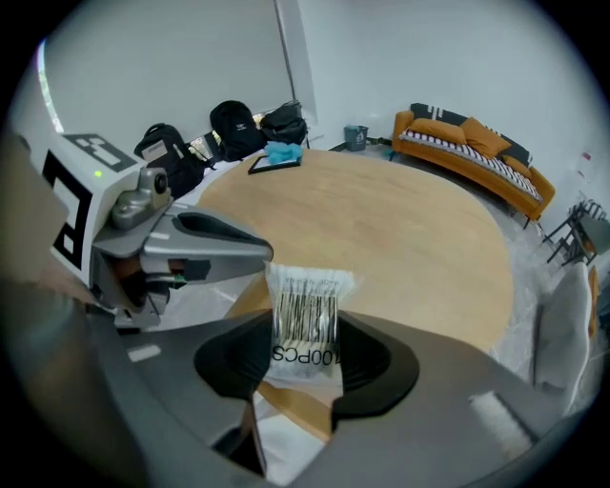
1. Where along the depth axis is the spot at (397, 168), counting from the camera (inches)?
Depth: 15.5 in.
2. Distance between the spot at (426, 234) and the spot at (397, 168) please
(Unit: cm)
Somewhere around 28.3 cm.
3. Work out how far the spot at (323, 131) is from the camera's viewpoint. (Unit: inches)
Maybe 50.5 in.
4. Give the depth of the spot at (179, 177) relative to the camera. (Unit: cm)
60.9 cm, roughly.
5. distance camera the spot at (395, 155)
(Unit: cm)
Roughly 145.8 cm from the viewpoint.
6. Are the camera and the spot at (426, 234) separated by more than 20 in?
nope
